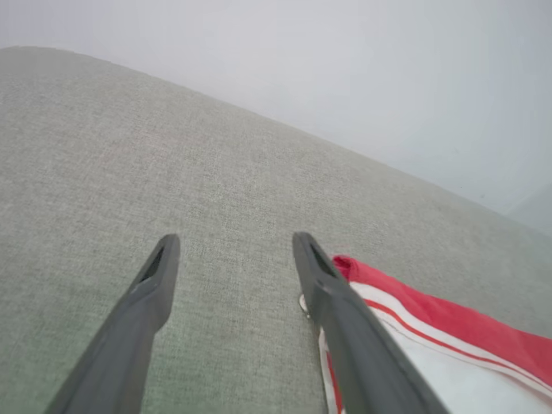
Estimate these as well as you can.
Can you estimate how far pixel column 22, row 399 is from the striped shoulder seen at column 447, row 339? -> About 23.4 cm
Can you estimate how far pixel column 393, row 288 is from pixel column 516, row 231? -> About 35.0 cm
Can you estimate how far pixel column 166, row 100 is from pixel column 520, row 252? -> About 46.0 cm
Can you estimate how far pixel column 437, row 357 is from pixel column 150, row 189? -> About 21.6 cm
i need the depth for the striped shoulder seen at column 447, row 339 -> About 19.1 cm
